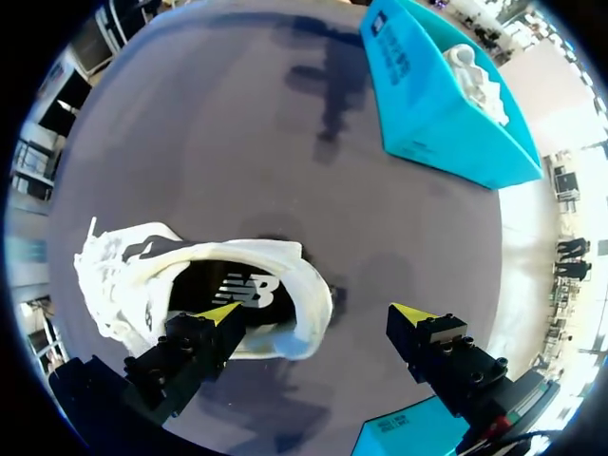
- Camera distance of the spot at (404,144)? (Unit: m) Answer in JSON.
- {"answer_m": 0.208}
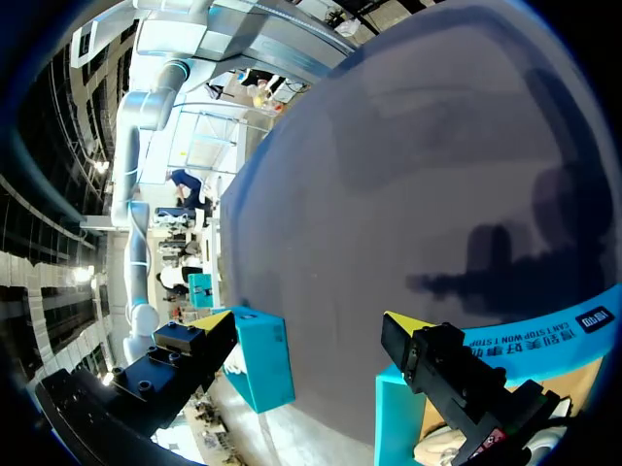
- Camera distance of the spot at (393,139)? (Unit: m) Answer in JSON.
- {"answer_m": 0.309}
